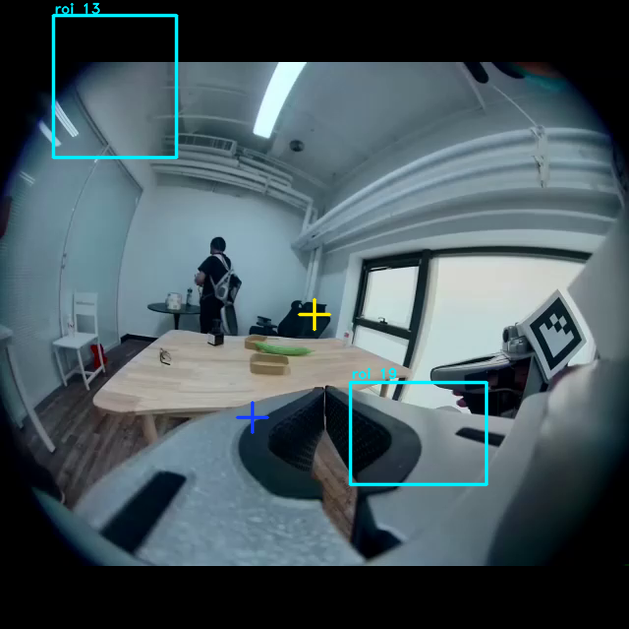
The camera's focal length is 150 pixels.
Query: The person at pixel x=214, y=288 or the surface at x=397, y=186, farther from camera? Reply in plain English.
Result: Checking the person at pixel x=214, y=288 against the surface at x=397, y=186, the farther from the camera turns out to be the person at pixel x=214, y=288.
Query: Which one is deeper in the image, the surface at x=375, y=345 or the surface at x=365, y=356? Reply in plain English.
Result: Of the surface at x=365, y=356 and the surface at x=375, y=345, the more remote from the camera is the surface at x=375, y=345.
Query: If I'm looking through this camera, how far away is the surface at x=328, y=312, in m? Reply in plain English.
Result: The surface at x=328, y=312 lies at roughly 2.2m from the camera.
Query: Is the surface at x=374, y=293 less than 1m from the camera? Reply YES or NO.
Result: NO
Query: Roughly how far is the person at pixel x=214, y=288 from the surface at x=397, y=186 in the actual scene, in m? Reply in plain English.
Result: The person at pixel x=214, y=288 and the surface at x=397, y=186 are 2.1m apart.
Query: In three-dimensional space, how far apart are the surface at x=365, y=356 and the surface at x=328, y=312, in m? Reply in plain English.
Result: Taking depth into account, the surface at x=365, y=356 and the surface at x=328, y=312 are 1.3m apart.
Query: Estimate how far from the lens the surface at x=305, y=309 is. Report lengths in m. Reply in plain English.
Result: The camera sees the surface at x=305, y=309 at a depth of 1.9m.
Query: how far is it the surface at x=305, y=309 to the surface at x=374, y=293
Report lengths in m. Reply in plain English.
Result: Measured point to point, the surface at x=305, y=309 and the surface at x=374, y=293 are 0.9m apart.
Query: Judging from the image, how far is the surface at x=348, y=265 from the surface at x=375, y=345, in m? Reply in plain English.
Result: The vector from the surface at x=348, y=265 to the surface at x=375, y=345 has a length of 1.1m.
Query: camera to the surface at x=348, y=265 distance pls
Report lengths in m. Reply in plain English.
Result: The surface at x=348, y=265 lies at roughly 1.9m from the camera.
